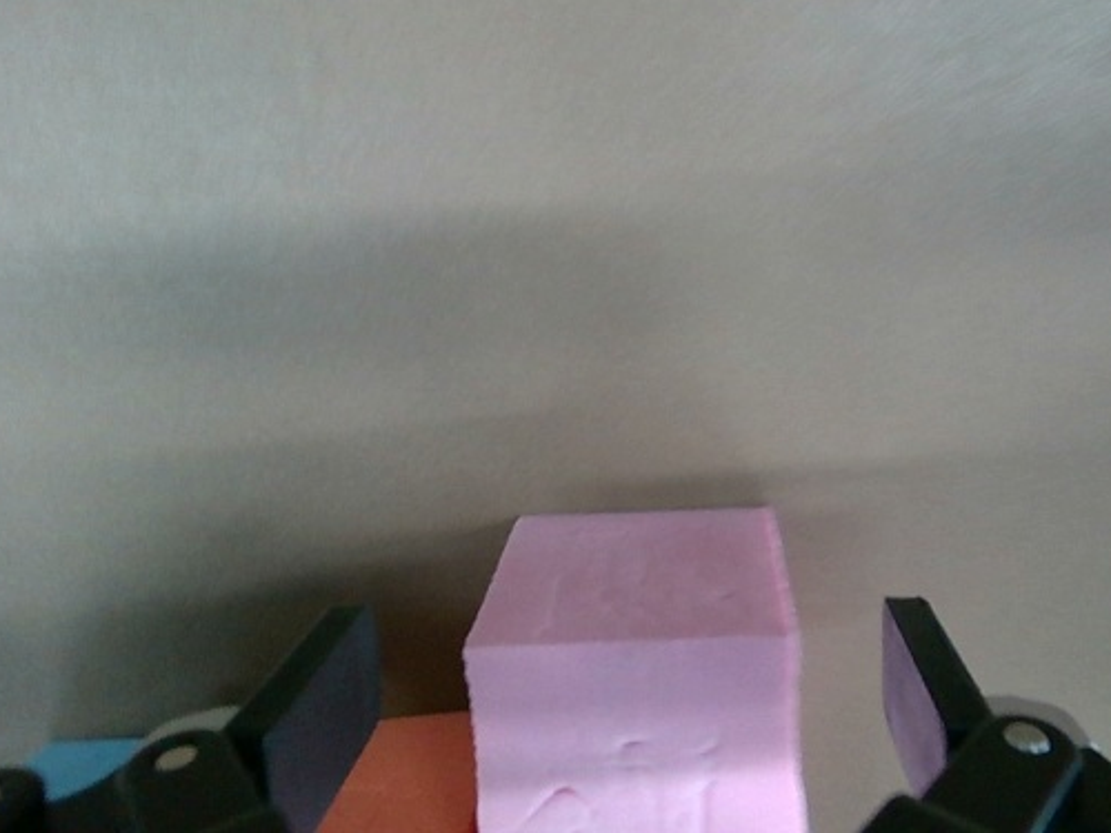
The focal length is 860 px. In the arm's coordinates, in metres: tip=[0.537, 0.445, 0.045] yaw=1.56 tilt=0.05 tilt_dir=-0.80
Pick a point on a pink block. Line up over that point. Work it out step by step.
Pink block: pixel (632, 667)
Going straight down, the gripper lands at: (630, 616)
Error right in the picture ≈ 0.002 m
Error up in the picture ≈ 0.000 m
Picture right, in the arm's axes = (cos(yaw), sin(yaw)) = (cos(1.56), sin(1.56)) = (0.011, 1.000)
Picture up, in the arm's axes = (-sin(yaw), cos(yaw)) = (-1.000, 0.011)
Move = error right × picture right + error up × picture up = 0.002 × (0.011, 1.000) + 0.000 × (-1.000, 0.011) = (0.000, 0.002) m
Goal = tip + move = (0.537, 0.445) + (0.000, 0.002) = (0.537, 0.447) m
Distance to move = √(0.000² + 0.002²) = 0.002 m
Lined up before moving (within 0.02 m)? 0.002 < 0.02, so yes
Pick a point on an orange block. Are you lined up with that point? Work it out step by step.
Orange block: pixel (396, 778)
Going straight down, the gripper lands at: (630, 616)
Error right in the picture ≈ -0.055 m
Error up in the picture ≈ -0.051 m
Picture right, in the arm's axes = (cos(yaw), sin(yaw)) = (cos(1.56), sin(1.56)) = (0.011, 1.000)
Picture up, in the arm's axes = (-sin(yaw), cos(yaw)) = (-1.000, 0.011)
Move = error right × picture right + error up × picture up = -0.055 × (0.011, 1.000) + (-0.051) × (-1.000, 0.011) = (0.050, -0.056) m
Goal = tip + move = (0.537, 0.445) + (0.050, -0.056) = (0.587, 0.389) m
Distance to move = √(0.050² + (-0.056)²) = 0.075 m
Lined up (within 0.02 m)? 0.075 ≥ 0.02, so no
